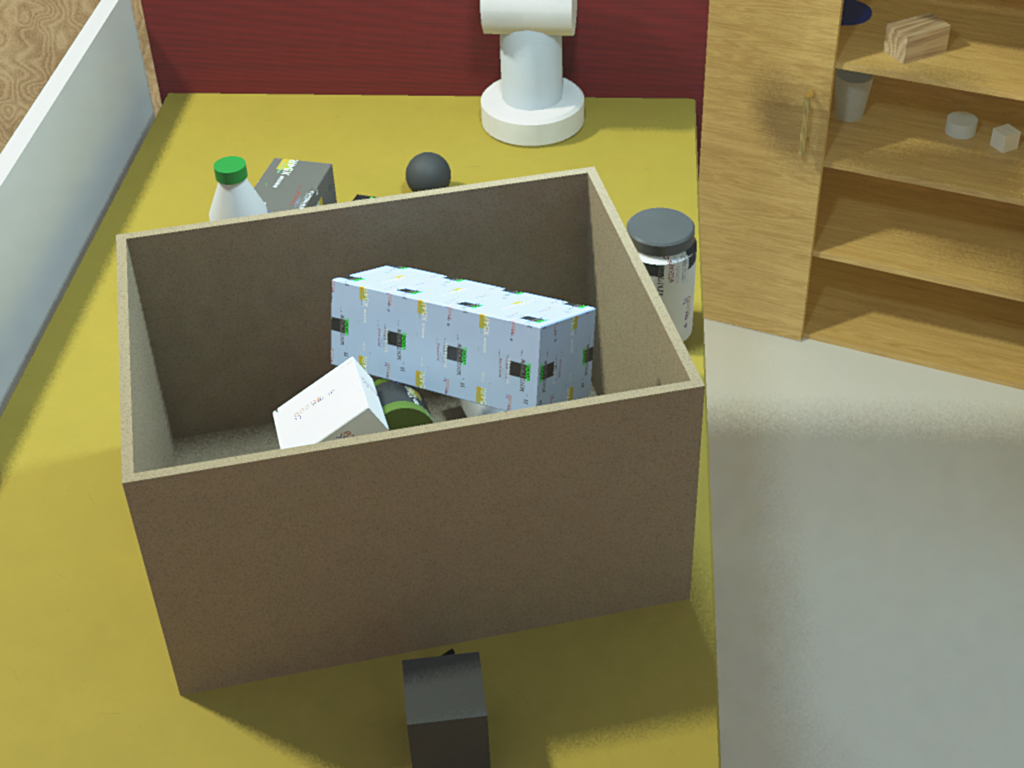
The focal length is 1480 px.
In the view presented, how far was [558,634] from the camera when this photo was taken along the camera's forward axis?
3.758 ft

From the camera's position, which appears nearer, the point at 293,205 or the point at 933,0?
the point at 293,205

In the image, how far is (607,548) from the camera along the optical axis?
1.112 metres

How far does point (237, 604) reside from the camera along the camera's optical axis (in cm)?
106.4

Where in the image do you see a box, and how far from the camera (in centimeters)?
(332, 409), 106.6 centimeters

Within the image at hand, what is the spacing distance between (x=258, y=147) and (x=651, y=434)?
2.775ft

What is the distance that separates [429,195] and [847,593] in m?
1.245

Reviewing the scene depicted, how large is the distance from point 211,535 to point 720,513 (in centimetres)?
145.7

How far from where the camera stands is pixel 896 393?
8.460 feet

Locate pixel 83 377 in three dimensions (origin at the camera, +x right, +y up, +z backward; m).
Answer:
(-0.408, 0.006, -1.407)

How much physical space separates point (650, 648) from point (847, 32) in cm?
157.5

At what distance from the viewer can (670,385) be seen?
3.379ft

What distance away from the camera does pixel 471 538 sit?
1.073 meters

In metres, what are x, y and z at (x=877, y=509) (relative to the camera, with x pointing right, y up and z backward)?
(0.584, -0.201, -2.362)

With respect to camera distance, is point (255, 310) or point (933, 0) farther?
point (933, 0)

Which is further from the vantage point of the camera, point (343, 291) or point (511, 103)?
point (511, 103)

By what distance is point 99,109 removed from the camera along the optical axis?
1.684 m

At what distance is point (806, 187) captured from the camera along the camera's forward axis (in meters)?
2.496
